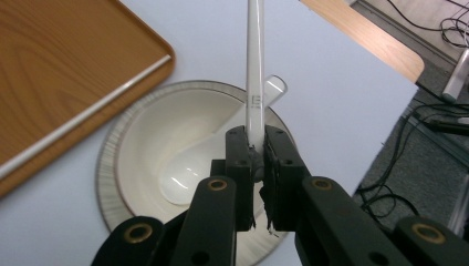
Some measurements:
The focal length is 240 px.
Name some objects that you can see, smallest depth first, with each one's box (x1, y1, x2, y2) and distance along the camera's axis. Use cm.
1. white spoon: [159, 75, 286, 205]; 22.4 cm
2. white bowl: [97, 81, 283, 265]; 22.8 cm
3. brown wooden tray: [0, 0, 175, 197]; 26.2 cm
4. black cable: [357, 104, 469, 192]; 109.2 cm

